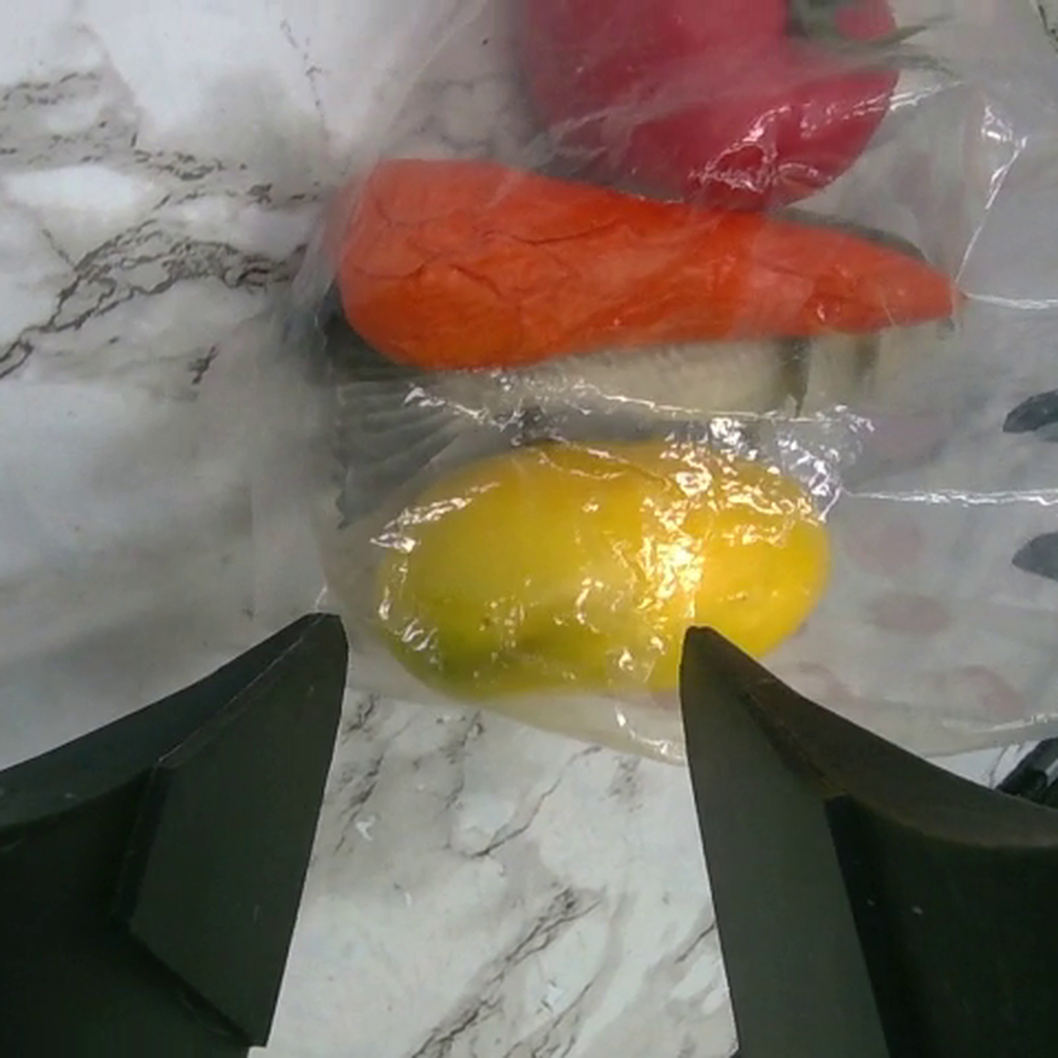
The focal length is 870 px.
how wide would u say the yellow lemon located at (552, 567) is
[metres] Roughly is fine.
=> That'd be about 0.05 metres.
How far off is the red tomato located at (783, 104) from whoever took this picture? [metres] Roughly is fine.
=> Depth: 0.17 metres.
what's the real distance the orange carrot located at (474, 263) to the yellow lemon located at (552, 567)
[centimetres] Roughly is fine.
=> 6 centimetres
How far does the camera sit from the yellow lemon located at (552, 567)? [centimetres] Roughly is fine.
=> It's 16 centimetres away.
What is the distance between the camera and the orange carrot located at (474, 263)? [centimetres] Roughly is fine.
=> Somewhere near 16 centimetres.
